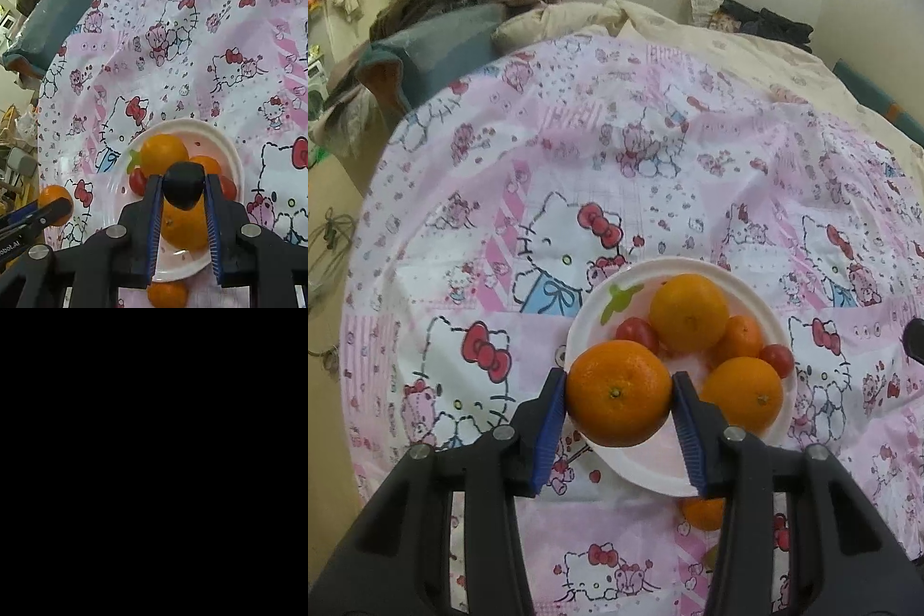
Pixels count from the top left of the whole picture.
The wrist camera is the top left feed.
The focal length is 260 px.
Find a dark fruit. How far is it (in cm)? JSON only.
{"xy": [182, 183], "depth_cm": 11.4}
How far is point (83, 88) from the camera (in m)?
0.512
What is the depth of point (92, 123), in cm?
44.6
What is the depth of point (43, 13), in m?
0.532
